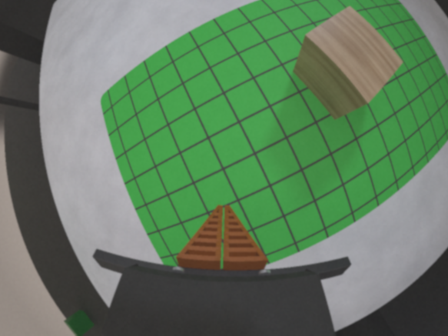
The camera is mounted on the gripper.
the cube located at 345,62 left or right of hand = right
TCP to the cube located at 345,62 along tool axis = 14 millimetres
